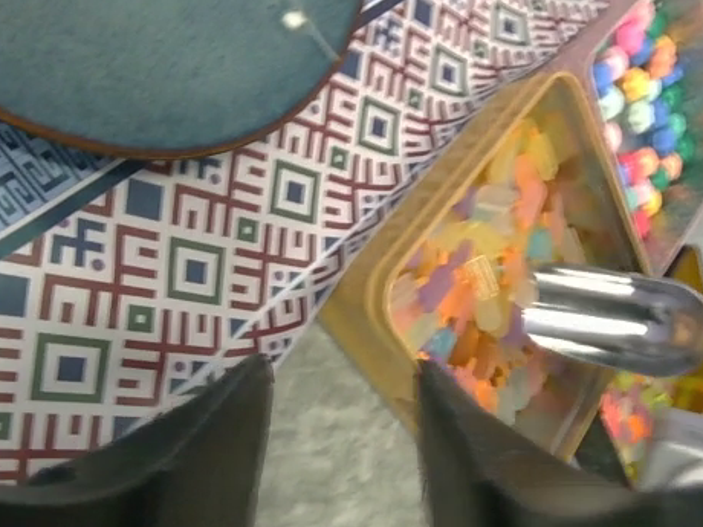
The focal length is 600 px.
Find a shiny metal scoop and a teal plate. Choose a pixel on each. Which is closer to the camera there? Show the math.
Shiny metal scoop: pixel (634, 323), depth ≈ 33.3 cm
Teal plate: pixel (118, 43), depth ≈ 21.4 cm
Depths: 21.4 < 33.3
Answer: teal plate
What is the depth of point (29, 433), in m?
0.21
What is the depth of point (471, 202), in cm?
33.9
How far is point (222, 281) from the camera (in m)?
0.26
